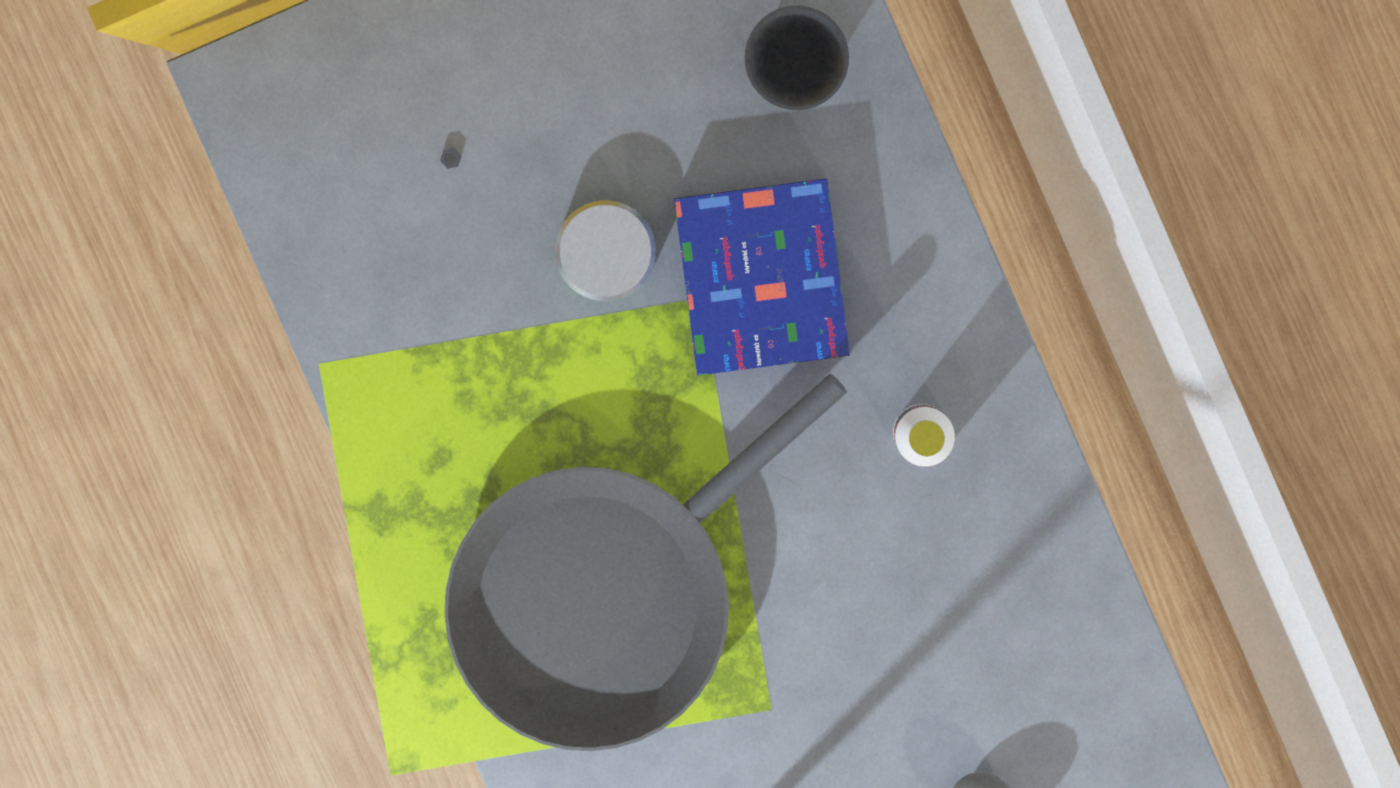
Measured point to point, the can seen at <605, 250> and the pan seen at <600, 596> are 0.30 m apart.
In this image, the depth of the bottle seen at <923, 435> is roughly 4.79 m.
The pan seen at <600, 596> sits 4.91 m from the camera.
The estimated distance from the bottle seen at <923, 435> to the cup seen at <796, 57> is 0.35 m.
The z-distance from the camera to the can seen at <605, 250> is 4.87 m.
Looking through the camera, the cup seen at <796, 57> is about 4.90 m away.
